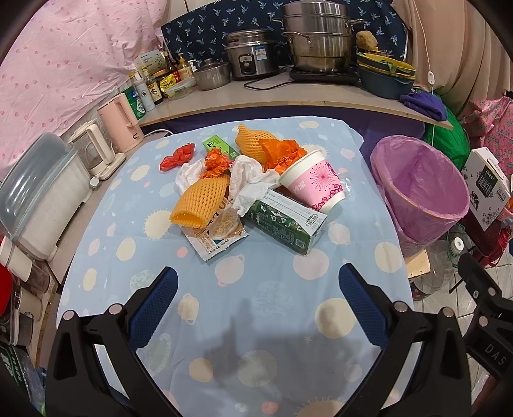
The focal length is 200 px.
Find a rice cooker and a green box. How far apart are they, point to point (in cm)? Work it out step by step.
Rice cooker: at (250, 49), depth ≈ 66.5 cm
Green box: at (292, 223), depth ≈ 24.1 cm
Offset in the image plane ≈ 72.2 cm
Depth offset = 66.5 − 24.1 = 42.4 cm
Total distance = √(offset in the image plane² + depth offset²) = √(72.2² + 42.4²) = 83.7 cm
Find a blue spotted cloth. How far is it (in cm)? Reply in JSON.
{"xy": [259, 332], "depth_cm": 20.3}
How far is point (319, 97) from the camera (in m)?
0.533
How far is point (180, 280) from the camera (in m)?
0.261
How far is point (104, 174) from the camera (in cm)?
55.8
